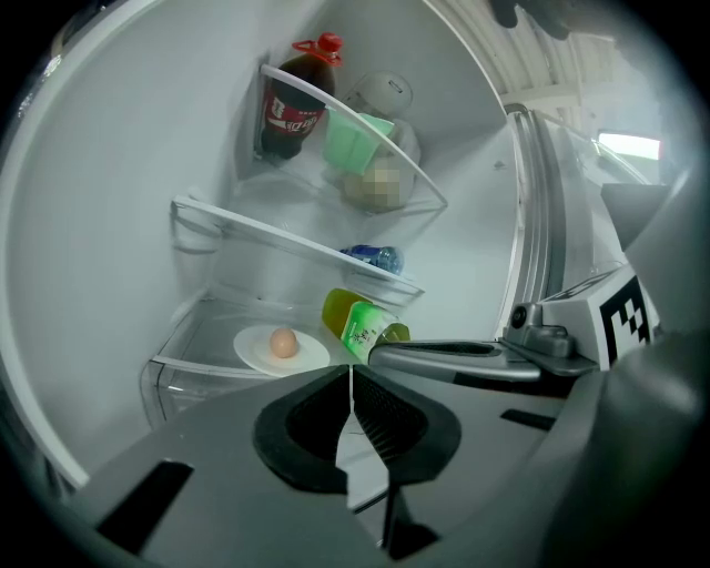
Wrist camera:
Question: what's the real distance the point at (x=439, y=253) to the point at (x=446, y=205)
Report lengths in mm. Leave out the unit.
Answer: 112

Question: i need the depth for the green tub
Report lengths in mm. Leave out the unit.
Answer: 222

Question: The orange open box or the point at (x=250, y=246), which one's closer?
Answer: can't see any orange open box

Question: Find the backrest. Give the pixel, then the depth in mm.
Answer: can't see any backrest

